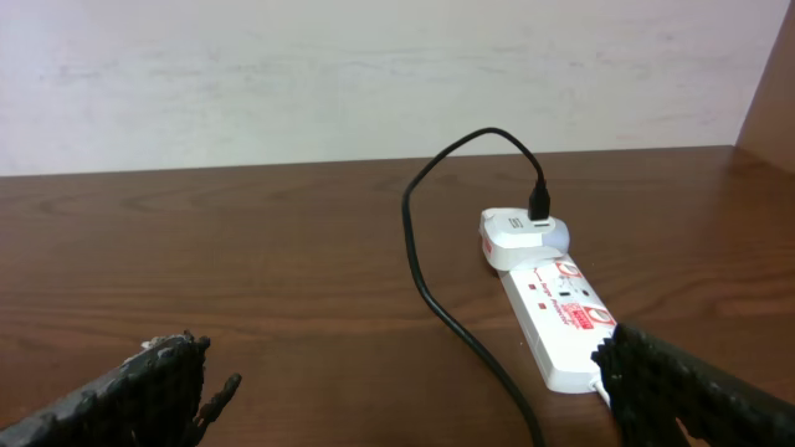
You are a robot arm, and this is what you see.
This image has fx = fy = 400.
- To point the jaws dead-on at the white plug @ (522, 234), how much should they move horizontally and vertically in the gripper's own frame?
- right by 4.2 inches, then down by 3.2 inches
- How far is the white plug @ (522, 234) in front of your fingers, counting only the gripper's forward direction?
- 9.3 inches
